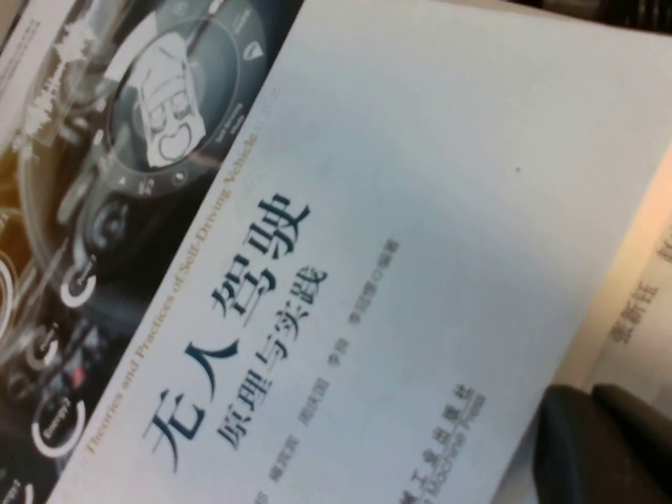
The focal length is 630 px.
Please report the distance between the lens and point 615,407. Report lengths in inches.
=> Estimated at 4.1 in.
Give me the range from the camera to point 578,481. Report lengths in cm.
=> It's about 8.8 cm away.
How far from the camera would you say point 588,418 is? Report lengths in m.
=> Around 0.102 m.
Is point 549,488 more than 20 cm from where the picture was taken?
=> Nope
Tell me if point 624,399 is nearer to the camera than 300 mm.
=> Yep
